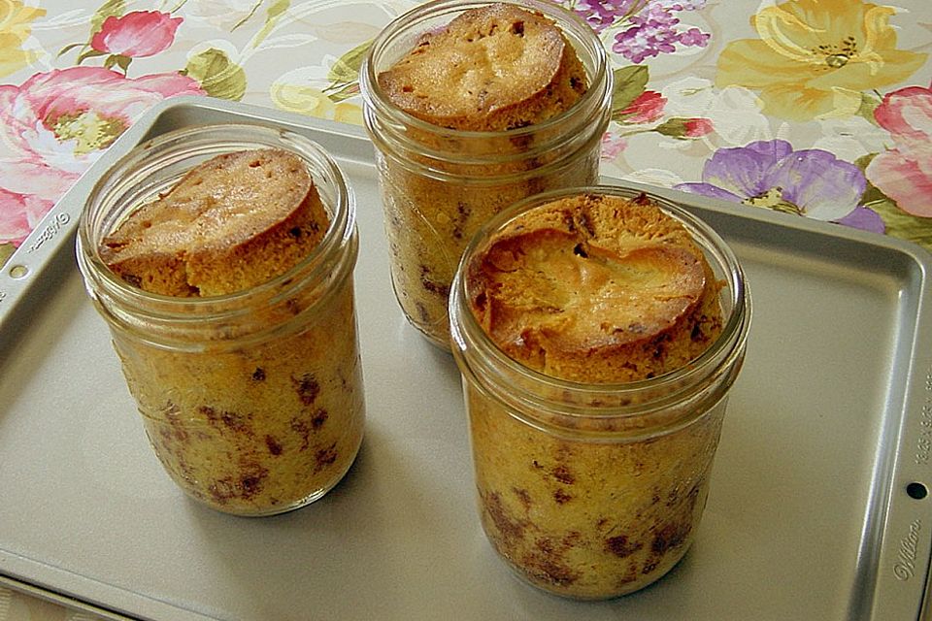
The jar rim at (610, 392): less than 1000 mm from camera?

yep

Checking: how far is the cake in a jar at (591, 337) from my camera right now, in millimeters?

roughly 492 mm

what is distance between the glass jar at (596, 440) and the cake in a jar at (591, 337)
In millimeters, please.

roughly 31 mm

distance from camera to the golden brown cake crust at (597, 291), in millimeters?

roughly 510 mm

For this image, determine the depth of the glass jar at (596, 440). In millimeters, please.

roughly 496 mm

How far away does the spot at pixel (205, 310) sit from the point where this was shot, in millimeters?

roughly 514 mm

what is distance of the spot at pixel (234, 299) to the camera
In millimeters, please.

roughly 514 mm

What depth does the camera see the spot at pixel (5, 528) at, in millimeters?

roughly 584 mm

